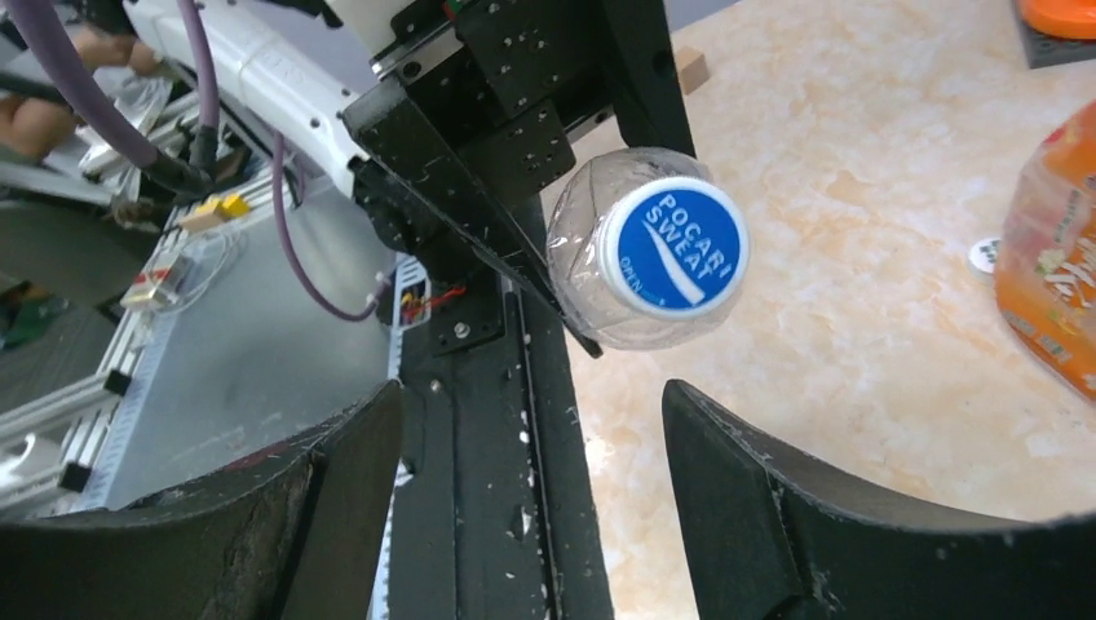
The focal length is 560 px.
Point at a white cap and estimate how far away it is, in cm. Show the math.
Location: (671, 252)
Endpoints: (614, 290), (736, 205)
Size in the image = sqrt((736 - 614)^2 + (290 - 205)^2) = 149 px
Real size ≈ 2.9 cm
Distance from the camera = focal length * real size / size in the image = 560 * 2.9 / 149 = 10.9 cm
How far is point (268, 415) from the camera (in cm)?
53.9
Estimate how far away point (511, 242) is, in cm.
19.7
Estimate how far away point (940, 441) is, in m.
0.308
